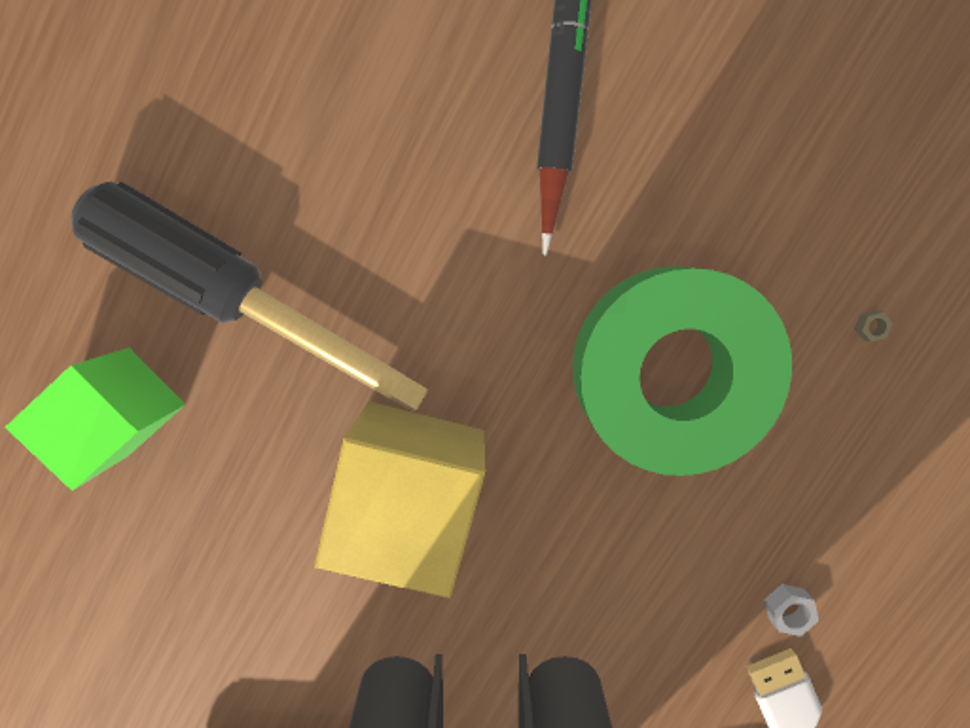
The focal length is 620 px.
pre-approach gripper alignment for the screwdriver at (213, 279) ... 86 millimetres left and 64 millimetres up
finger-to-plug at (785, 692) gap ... 196 millimetres
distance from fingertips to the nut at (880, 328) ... 197 millimetres
